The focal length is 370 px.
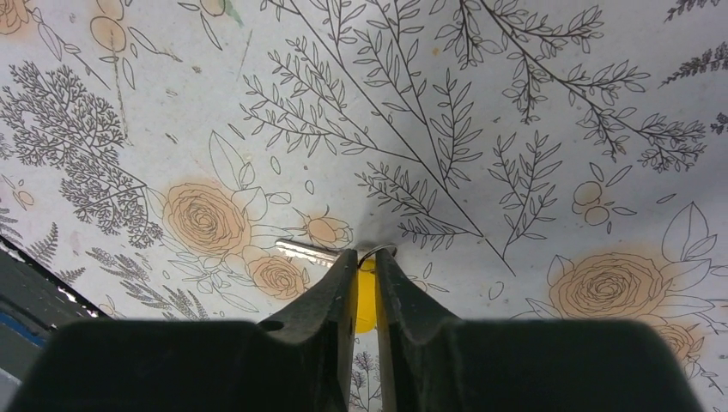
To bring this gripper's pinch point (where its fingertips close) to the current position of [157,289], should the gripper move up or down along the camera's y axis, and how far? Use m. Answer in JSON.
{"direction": "down", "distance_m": 0.024}

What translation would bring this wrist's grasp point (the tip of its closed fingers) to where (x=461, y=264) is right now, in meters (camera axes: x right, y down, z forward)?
(0.040, 0.004, 0.005)

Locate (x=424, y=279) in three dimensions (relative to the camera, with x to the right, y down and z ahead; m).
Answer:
(0.025, 0.030, 0.162)

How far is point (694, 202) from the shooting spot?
125 mm

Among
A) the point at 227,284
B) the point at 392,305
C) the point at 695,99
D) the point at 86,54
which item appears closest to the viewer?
the point at 392,305

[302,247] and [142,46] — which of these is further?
[302,247]

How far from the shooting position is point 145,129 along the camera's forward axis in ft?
0.473

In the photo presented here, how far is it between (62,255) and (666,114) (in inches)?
10.56

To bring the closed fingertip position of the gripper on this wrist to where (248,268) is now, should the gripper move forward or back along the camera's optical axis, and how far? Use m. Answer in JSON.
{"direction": "forward", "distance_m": 0.025}

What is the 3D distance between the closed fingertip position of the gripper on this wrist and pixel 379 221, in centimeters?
1.5

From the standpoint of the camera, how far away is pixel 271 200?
0.152m

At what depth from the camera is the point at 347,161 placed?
13.8 cm

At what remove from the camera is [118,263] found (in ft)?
0.616

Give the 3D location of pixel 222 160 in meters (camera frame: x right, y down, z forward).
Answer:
(-0.057, -0.019, 0.146)

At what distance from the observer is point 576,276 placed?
0.149 m

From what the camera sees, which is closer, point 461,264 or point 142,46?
point 142,46

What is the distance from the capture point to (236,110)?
134mm

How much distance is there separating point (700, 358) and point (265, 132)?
0.680 ft

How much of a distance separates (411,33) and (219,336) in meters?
0.106

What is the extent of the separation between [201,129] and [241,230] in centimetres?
4.7

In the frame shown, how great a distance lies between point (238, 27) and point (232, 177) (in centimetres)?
5.7

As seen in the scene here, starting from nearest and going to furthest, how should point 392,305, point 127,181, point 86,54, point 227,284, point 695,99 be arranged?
point 392,305 < point 695,99 < point 86,54 < point 127,181 < point 227,284

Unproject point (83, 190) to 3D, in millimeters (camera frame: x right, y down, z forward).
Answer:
(-128, -9, 166)

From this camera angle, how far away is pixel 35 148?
6.19 inches

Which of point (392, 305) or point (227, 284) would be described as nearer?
point (392, 305)

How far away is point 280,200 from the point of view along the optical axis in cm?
15.2
